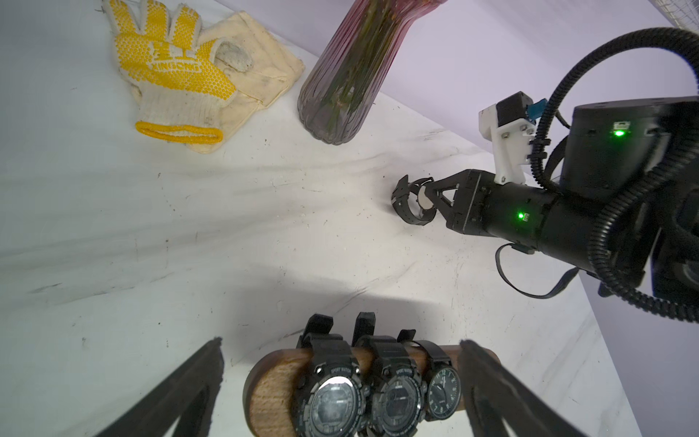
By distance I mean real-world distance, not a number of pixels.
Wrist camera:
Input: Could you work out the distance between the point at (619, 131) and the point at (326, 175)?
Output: 285 millimeters
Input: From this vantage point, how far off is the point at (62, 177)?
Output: 216 millimeters
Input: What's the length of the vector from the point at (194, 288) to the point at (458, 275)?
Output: 378 millimeters
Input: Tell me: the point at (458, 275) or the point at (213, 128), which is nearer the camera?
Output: The point at (213, 128)
